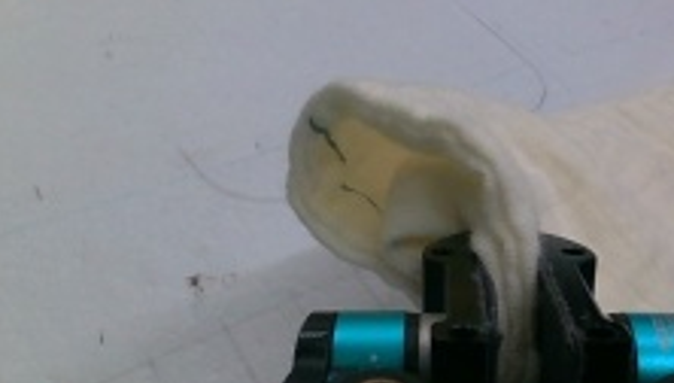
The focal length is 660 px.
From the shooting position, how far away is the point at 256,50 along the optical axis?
26.8cm

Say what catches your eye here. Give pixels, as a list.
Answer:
- towel (645, 183)

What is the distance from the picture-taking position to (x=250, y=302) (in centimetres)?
18.2

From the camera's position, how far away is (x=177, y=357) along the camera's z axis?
0.554 feet

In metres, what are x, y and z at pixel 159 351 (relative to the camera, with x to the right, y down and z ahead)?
(-0.044, 0.040, 0.170)

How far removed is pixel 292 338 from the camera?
0.174 meters

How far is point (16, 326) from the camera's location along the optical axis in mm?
174

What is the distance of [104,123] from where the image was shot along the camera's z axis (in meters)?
0.231

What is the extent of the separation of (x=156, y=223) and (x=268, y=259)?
3.5 centimetres

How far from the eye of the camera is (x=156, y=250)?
0.193 m

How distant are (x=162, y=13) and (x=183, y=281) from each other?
0.136 meters

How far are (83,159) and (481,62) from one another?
15.3 centimetres

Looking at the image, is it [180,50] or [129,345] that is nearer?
[129,345]

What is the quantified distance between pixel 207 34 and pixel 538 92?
13.2 centimetres

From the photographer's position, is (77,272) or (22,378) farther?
(77,272)

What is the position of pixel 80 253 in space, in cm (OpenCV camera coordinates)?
(-6.9, 1.8, 19.2)

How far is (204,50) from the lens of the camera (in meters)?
0.265

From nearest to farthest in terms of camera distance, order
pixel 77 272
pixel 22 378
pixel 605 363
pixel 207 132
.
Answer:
1. pixel 605 363
2. pixel 22 378
3. pixel 77 272
4. pixel 207 132
